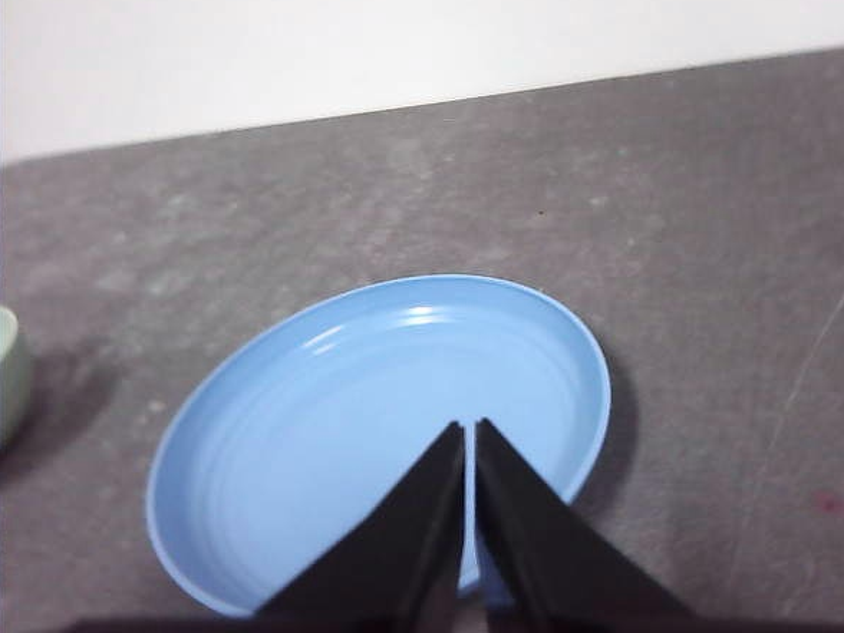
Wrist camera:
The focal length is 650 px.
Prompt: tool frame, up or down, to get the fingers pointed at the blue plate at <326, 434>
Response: Down

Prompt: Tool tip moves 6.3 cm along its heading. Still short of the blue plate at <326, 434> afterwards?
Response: Yep

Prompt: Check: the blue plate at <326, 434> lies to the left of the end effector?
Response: Yep

